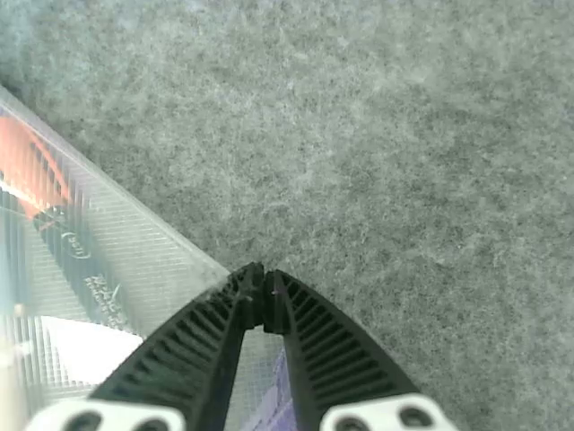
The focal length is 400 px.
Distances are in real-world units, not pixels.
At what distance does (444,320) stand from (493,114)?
0.083m

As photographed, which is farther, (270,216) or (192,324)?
(270,216)

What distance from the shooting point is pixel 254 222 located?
149 millimetres

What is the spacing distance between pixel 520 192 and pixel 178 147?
0.433ft

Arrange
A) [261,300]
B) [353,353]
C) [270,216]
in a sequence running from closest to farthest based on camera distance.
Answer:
[353,353], [261,300], [270,216]

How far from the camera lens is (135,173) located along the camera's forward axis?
15.0 cm

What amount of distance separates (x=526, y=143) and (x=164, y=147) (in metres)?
0.140

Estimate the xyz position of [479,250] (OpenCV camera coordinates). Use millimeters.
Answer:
(69, 13, 152)

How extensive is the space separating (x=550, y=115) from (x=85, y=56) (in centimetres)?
18.5

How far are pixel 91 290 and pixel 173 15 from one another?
109 millimetres

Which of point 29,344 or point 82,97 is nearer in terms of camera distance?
point 29,344

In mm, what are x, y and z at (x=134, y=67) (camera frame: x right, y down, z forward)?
(-62, -57, 157)

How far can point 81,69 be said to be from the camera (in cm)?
15.6

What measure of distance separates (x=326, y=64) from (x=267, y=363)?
11.4 centimetres

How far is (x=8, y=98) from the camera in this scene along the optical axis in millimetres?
151

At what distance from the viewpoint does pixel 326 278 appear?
0.482 ft

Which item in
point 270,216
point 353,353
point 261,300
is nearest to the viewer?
point 353,353

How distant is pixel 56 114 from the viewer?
0.152 meters

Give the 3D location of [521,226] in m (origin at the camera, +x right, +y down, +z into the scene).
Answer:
(0.086, 0.004, 0.154)

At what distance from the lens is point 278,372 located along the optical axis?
0.132 m

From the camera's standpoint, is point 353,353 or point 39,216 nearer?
point 353,353

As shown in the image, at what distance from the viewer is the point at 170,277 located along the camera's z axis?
0.138 m

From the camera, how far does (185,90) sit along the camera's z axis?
0.514 feet
